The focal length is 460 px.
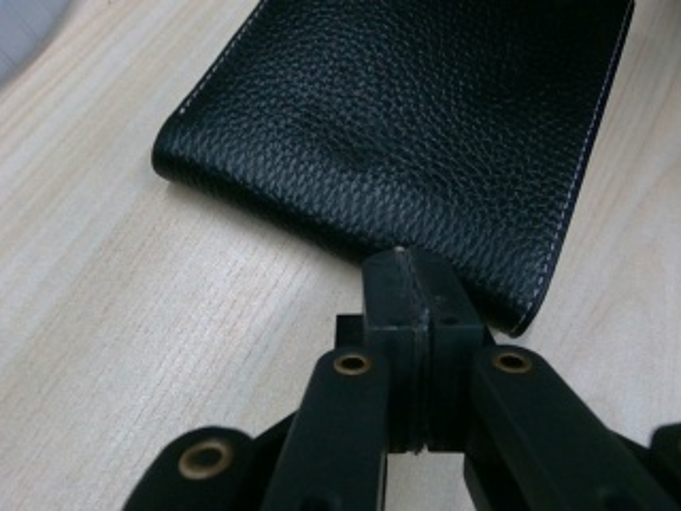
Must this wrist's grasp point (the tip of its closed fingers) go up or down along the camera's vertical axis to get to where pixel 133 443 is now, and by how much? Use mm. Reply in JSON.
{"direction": "down", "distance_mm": 35}

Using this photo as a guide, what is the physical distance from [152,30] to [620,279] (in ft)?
0.496

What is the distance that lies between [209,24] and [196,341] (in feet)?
0.309

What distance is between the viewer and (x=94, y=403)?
0.109 meters

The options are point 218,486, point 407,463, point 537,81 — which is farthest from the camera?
point 537,81

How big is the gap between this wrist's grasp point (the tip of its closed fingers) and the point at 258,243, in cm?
3.9

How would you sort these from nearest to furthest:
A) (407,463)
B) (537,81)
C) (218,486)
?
(218,486) → (407,463) → (537,81)

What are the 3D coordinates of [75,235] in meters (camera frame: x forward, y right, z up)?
(0.121, -0.067, 0.005)

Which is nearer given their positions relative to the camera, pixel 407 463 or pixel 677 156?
pixel 407 463

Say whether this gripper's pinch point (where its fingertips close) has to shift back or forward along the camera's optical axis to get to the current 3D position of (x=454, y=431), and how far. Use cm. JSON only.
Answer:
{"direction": "back", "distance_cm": 3.9}

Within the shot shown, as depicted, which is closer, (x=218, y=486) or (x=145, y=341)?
(x=218, y=486)

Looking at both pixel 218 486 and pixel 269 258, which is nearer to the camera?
pixel 218 486

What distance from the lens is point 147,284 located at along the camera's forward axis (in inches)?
4.63

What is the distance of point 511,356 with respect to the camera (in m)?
0.066

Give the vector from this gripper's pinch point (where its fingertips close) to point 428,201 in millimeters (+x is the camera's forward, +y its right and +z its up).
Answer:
(0, 6, 21)

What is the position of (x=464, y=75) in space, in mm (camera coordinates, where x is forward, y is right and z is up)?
(124, 34, 49)

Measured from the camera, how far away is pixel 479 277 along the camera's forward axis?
0.350 ft

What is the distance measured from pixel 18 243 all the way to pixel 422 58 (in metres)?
0.116

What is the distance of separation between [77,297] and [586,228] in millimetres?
133

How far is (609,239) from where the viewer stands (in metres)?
0.123

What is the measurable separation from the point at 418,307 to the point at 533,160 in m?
0.064

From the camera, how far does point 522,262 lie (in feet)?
0.354

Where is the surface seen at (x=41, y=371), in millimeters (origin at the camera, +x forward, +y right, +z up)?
(111, -70, -27)

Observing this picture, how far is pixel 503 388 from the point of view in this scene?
0.196 ft

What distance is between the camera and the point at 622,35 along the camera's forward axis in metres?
0.130

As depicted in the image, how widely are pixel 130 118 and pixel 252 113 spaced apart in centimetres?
3.7

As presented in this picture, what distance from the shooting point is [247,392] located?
0.362ft
